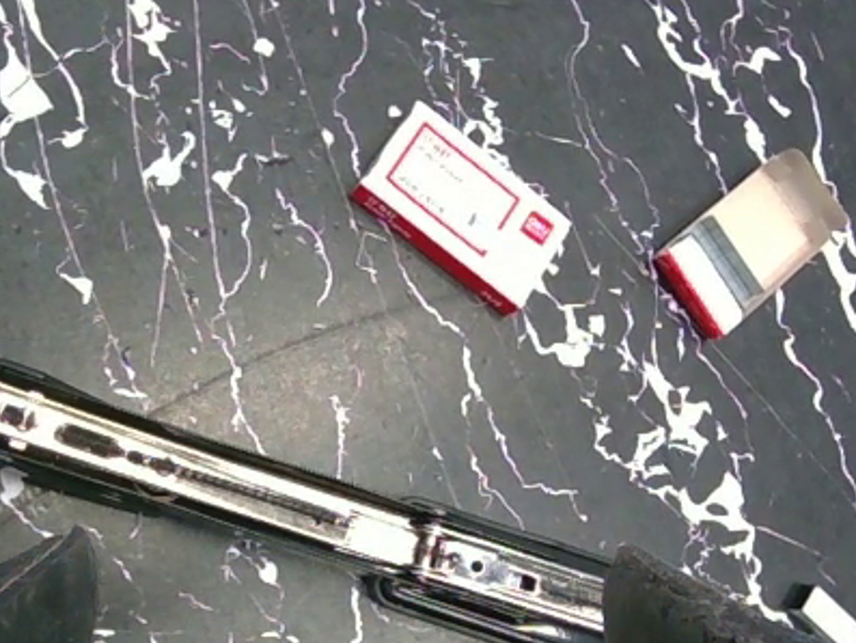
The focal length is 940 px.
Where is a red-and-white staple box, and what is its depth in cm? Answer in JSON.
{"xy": [462, 206], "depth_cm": 31.3}
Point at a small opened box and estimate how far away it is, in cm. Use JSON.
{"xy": [749, 244], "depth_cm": 34.9}
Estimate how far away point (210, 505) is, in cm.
26.3
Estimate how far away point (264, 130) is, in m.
0.31
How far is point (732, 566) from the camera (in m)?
0.34
